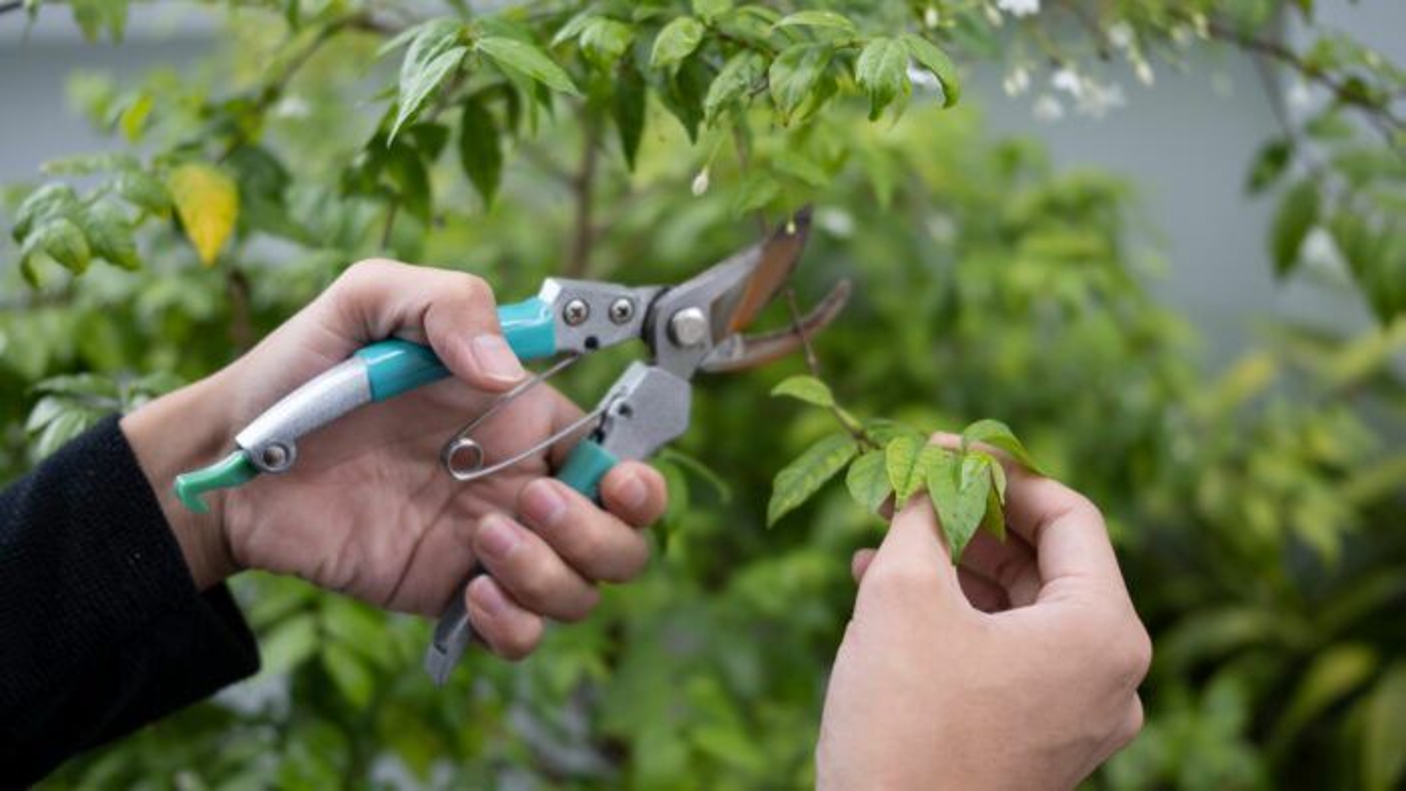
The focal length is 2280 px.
At full length, the pruning shears at pixel (561, 332) measures close to 20.0 centimetres.
A gripper closing on the pruning shears at pixel (561, 332) needs an opening of about 5.9 centimetres.
